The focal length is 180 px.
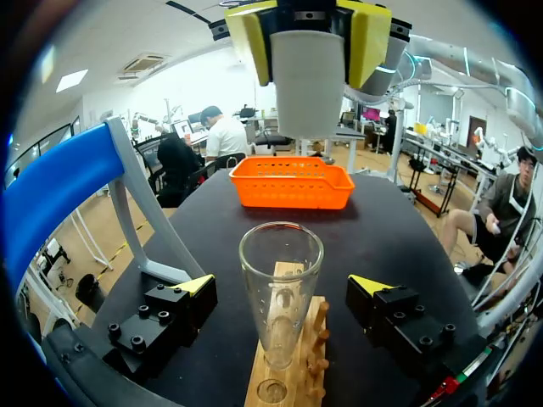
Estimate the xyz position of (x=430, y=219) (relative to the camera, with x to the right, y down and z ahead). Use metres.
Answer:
(1.766, 0.083, 1.570)

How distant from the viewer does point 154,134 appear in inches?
98.54

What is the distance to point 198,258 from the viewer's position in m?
0.315

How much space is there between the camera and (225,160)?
1616 millimetres

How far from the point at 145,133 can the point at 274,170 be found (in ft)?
9.958

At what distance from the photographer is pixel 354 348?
0.557ft

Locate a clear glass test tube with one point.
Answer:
(280, 289)

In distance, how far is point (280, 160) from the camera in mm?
509

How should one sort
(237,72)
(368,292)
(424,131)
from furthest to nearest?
(237,72) > (424,131) > (368,292)

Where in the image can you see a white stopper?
(310,85)

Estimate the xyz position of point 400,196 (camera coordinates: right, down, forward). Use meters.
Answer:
(0.388, -0.051, 0.485)

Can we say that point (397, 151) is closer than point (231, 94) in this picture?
Yes

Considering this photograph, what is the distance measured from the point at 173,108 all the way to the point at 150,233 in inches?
91.34

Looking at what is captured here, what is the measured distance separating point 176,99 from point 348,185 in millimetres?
6129

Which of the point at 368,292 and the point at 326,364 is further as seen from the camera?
the point at 326,364

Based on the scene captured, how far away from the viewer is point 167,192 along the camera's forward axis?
1.066 meters

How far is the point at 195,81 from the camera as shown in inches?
161.12

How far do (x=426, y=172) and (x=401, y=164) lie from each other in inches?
25.77

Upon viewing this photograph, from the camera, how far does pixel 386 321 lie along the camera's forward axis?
0.054 m
